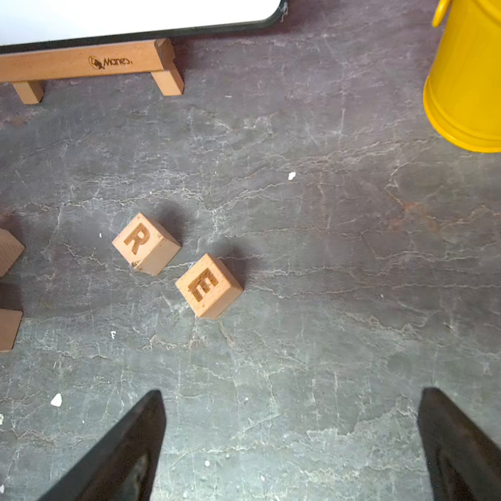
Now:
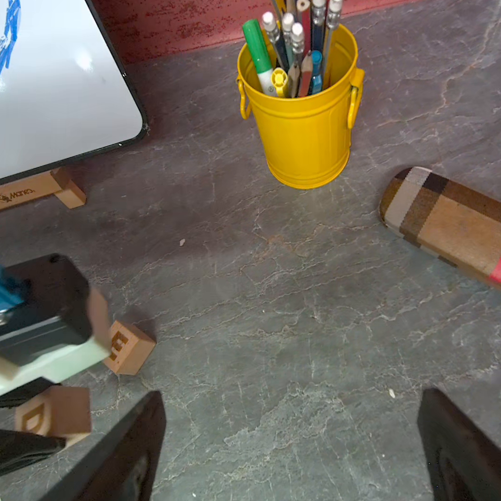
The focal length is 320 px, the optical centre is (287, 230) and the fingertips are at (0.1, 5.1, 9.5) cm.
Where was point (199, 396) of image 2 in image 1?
[285, 370]
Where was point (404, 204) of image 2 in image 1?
out of view
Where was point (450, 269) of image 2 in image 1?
out of view
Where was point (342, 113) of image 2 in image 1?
out of view
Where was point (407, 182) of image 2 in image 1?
out of view
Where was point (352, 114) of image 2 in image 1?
out of view
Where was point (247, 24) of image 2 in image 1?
out of view
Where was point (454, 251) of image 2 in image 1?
out of view
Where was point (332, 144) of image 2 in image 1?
out of view
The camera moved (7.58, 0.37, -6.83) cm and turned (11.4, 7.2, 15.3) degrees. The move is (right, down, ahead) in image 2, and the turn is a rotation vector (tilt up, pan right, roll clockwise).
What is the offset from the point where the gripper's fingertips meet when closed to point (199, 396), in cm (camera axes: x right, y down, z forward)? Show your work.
Same point in image 1: (285, 370)
Lens distortion: small
Corrected for the turn = (285, 370) rotated by (-11.4, -7.2, -15.3) degrees = (293, 454)
Disparity in x = 293 - 199 = 94 px
Pixels from centre = 293 - 287 = 6 px
Depth = (focal length * move right - pixels from centre * move ahead) / disparity = (320 * 7.58 - 6 * (-6.83)) / 94 = (2425.6 - (-40.98)) / 94 = 2466.58 / 94 = 26.2 cm
Right of the camera: about -7.3 cm
Down from the camera: about 12.8 cm
Offset = (right, down, depth) - fingertips = (-7.3, 12.8, 26.2) - (0.1, 5.1, 9.5) = (-7.4, 7.7, 16.7) cm
Between the fingers? no
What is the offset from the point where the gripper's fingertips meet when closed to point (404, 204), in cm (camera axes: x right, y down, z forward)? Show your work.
Same point in image 1: out of view, so can't triangulate
Estimated depth: about 27.9 cm
Right of the camera: about 10.1 cm
Down from the camera: about -2.0 cm
Offset = (right, down, depth) - fingertips = (10.1, -2.0, 27.9) - (0.1, 5.1, 9.5) = (10.0, -7.1, 18.4) cm
Between the fingers? no
